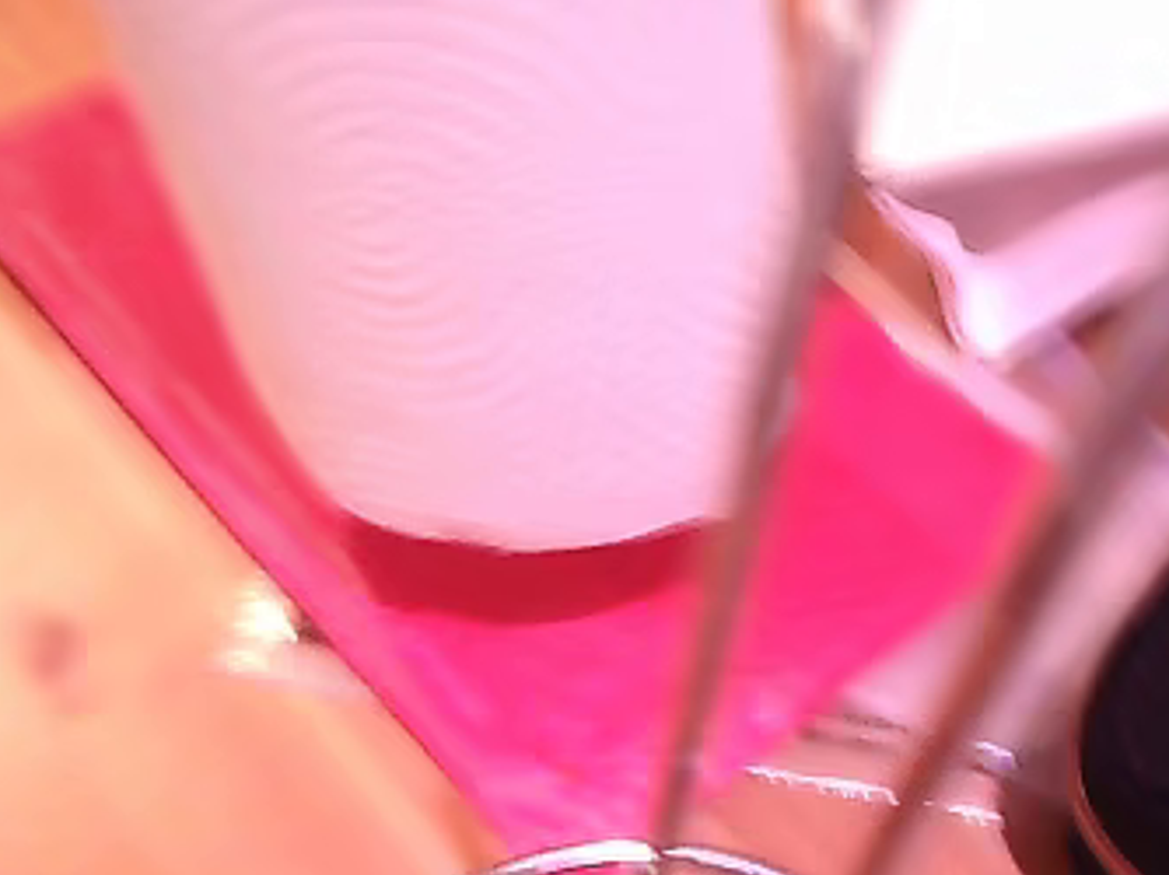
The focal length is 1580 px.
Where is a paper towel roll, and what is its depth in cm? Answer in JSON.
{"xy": [453, 64], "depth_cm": 21.6}
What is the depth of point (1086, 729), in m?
0.286
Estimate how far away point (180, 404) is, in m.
0.369
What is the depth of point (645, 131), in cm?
23.0
